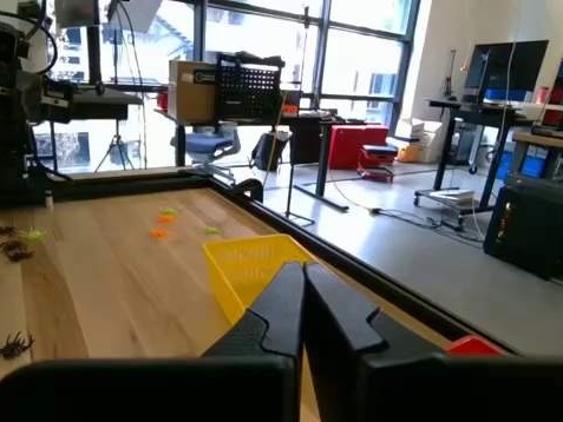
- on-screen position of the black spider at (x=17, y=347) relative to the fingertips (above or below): Below.
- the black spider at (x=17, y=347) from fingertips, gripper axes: Left by 235 millimetres, down by 174 millimetres, forward by 175 millimetres.
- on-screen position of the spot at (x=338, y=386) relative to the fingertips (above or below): Below.
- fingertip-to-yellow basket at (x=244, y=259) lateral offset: Left by 41 millimetres.
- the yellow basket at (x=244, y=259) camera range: 457 millimetres.
